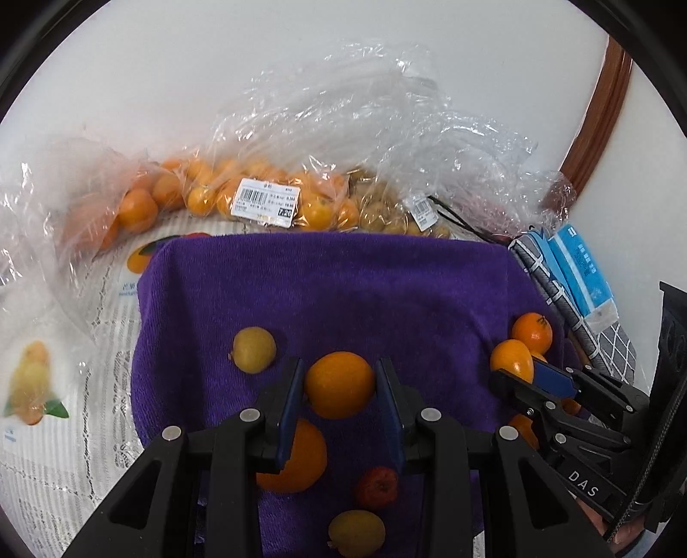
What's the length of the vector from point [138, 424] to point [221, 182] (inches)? It's about 8.2 inches.
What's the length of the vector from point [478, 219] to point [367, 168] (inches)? It's about 5.9 inches.
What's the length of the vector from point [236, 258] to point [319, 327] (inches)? It's about 2.8 inches.
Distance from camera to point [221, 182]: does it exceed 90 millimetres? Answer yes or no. Yes.
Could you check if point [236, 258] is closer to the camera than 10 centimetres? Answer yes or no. No.
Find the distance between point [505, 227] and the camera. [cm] The camera is 29.6 centimetres from point [505, 227].
